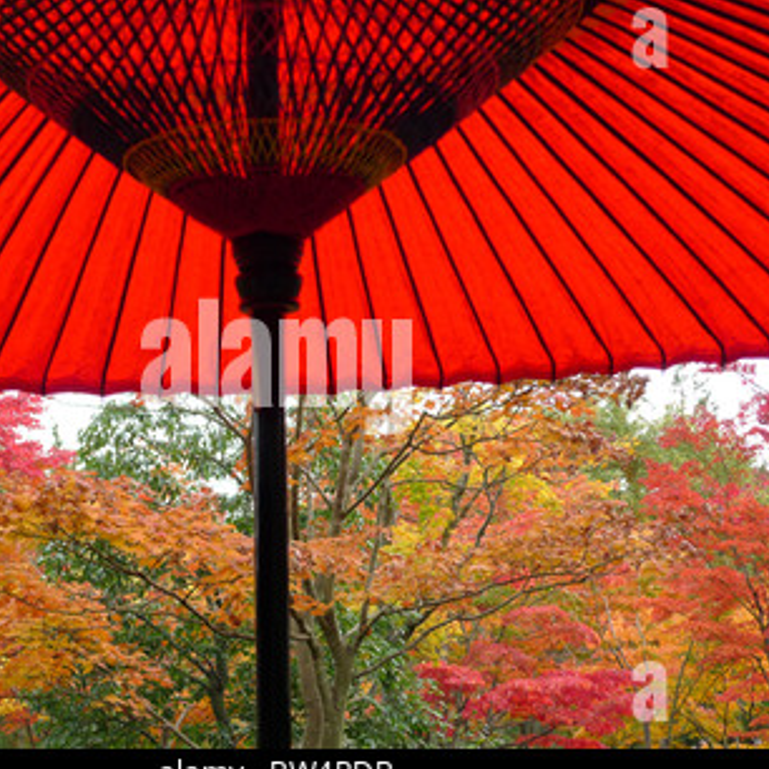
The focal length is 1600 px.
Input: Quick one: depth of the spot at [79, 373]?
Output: 2.46m
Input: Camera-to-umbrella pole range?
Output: 2.14m
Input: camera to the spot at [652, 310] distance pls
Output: 2.38m
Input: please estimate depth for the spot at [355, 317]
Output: 2.49m
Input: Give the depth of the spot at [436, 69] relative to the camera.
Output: 2.08m
